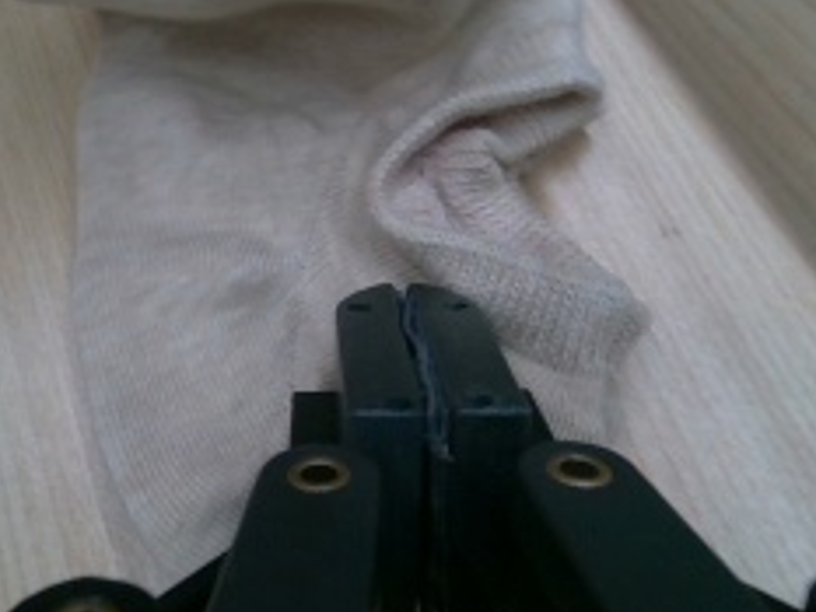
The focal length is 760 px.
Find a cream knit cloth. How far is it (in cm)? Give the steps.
Location: (344, 71)
Edge pixels: (77, 225), (598, 86)
Apparent size = sqrt((598 - 77)^2 + (225 - 86)^2) = 539 px
Actual size ≈ 8.5 cm
Depth = focal length * actual size / apparent size = 760 * 8.5 / 539 = 12.0 cm
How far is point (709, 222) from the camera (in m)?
0.121
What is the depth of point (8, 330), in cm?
12.3
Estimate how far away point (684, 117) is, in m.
0.128
